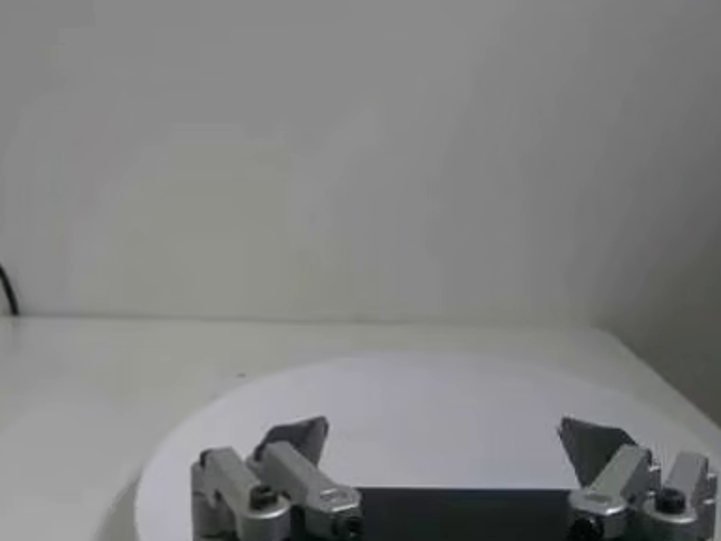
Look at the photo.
Prompt: How far is the flat white plate @ [429, 397] from where the picture was taken? In m, please. A rough figure will do.
Response: Approximately 0.44 m.

Prompt: Along the viewing direction, how far away is pixel [540, 38]? In m, please. A rough figure will do.
Response: Approximately 0.59 m.

Prompt: depth from camera for pixel [633, 102]
In m, please. A rough figure will do.
Response: Approximately 0.60 m.

Prompt: Estimate how far from the lens pixel [536, 102] is. In m, please. A rough figure will do.
Response: Approximately 0.60 m.

Prompt: How far apart, point to point, are pixel [422, 249] and the flat white plate @ [429, 397]? In m, please. A rough figure will do.
Response: Approximately 0.23 m.

Prompt: what depth is pixel [221, 367] at
In m, please. A rough figure will do.
Response: Approximately 0.54 m.

